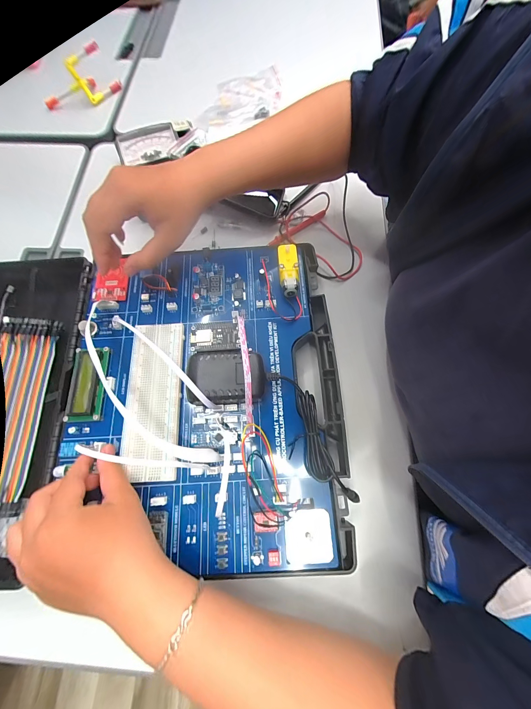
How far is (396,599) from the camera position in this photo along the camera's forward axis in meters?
0.260

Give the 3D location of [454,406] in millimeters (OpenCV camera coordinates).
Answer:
(146, 40, 208)

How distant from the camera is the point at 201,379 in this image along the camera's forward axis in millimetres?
259

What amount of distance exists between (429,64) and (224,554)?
42.8 centimetres

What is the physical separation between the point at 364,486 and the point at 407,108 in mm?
347

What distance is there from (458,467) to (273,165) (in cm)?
31.8

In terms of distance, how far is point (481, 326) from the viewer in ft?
0.599

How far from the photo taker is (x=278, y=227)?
0.404 m

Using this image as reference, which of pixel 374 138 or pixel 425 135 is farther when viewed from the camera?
pixel 374 138

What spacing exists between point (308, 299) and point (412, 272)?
11.4cm

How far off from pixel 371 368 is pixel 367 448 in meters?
0.097

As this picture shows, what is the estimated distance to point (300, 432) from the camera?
0.280m

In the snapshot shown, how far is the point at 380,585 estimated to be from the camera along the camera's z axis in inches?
10.42

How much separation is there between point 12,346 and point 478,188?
0.466 meters

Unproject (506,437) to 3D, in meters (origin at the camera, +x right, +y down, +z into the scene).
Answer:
(0.151, 0.052, 0.169)

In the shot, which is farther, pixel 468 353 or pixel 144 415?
pixel 144 415

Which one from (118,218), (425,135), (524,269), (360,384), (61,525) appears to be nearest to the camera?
(524,269)

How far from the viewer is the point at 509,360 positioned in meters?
0.167

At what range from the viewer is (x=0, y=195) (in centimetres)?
49.9

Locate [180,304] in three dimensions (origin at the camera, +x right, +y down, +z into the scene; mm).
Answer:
(-104, -60, 327)

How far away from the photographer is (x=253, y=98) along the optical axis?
465 mm

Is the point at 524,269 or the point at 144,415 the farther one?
the point at 144,415

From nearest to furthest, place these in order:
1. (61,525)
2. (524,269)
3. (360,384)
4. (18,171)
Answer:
1. (524,269)
2. (61,525)
3. (360,384)
4. (18,171)
